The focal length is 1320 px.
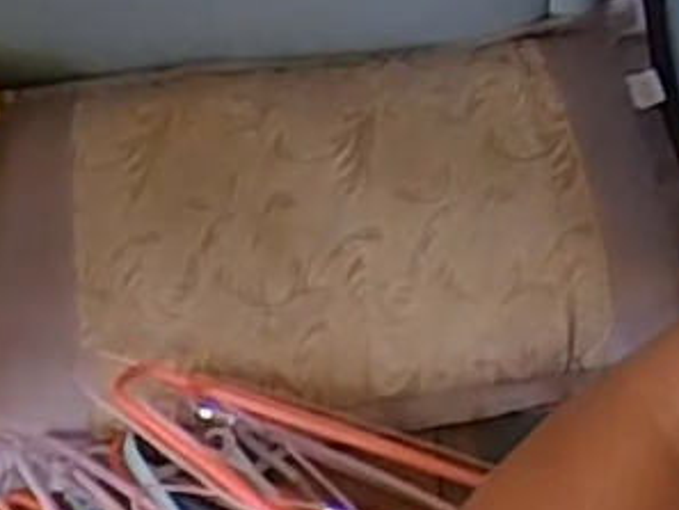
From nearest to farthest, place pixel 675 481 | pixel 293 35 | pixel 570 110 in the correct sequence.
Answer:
pixel 675 481 < pixel 570 110 < pixel 293 35

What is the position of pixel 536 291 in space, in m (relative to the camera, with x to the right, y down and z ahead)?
(0.181, 0.034, 1.208)

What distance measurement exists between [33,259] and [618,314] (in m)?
0.546

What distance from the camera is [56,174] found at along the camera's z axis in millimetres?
1297

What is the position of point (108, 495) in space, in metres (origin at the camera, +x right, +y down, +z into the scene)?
(-0.197, 0.206, 1.155)

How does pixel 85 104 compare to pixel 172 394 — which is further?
pixel 85 104

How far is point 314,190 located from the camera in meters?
1.272

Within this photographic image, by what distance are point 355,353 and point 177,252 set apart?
193mm

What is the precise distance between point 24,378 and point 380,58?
1.606 ft

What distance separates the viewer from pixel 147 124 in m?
1.330

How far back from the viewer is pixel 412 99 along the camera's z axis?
4.355 ft

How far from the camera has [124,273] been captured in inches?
48.55

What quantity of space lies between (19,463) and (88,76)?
0.435 metres

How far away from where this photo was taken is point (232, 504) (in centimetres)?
111.5

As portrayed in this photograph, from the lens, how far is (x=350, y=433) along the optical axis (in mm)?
1186

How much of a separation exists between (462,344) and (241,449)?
0.723ft

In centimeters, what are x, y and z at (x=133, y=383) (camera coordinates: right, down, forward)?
(-18.1, 11.3, 118.7)

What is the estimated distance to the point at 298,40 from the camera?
1.502 meters

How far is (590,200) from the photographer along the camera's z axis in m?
1.242

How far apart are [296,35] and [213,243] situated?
0.347 metres

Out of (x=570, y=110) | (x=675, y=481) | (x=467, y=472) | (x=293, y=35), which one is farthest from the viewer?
(x=293, y=35)

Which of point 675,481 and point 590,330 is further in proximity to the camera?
point 590,330

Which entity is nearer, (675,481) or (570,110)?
(675,481)
